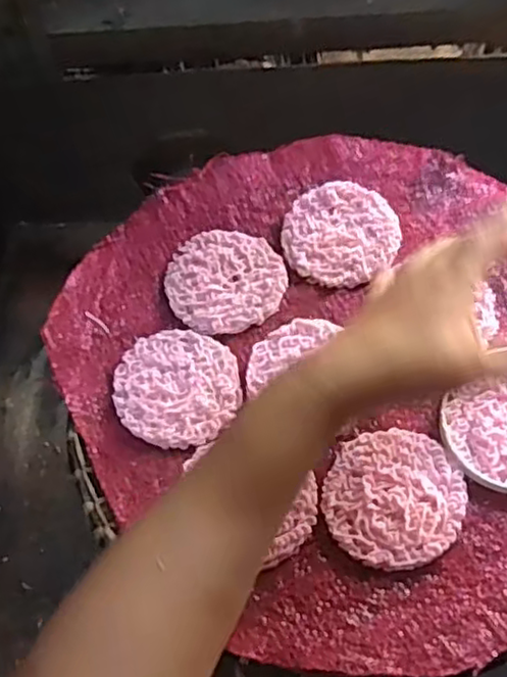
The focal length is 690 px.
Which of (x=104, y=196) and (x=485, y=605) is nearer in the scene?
(x=485, y=605)

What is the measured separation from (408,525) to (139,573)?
0.163 metres

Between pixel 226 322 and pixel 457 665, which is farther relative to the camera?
pixel 226 322

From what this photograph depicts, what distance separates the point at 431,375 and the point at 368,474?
118 mm

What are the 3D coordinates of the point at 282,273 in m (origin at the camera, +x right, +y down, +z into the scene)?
(0.019, -0.042, 0.467)

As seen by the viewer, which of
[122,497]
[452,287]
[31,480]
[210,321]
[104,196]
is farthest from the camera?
[104,196]

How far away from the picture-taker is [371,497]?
0.379 meters

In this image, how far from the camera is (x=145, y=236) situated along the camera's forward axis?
1.616ft

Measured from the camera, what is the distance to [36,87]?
69.2cm

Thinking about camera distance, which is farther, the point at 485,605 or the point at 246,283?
the point at 246,283

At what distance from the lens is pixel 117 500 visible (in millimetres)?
395

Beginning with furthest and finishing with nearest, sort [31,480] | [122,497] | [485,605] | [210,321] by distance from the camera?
[31,480] > [210,321] > [122,497] > [485,605]

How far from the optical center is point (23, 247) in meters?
0.775

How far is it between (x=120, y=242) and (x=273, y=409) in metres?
0.250

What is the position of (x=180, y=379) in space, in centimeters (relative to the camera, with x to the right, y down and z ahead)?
(-4.5, 2.6, 43.2)

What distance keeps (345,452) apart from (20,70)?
499 mm

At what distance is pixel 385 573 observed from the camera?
36.6 centimetres

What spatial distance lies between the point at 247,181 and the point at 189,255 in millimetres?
71

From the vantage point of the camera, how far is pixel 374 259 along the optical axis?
1.516 feet

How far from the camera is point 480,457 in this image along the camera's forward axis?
38.4 cm

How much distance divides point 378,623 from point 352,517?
5.8cm

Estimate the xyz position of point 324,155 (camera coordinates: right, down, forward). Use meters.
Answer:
(0.051, -0.127, 0.502)

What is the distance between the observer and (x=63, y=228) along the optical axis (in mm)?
799
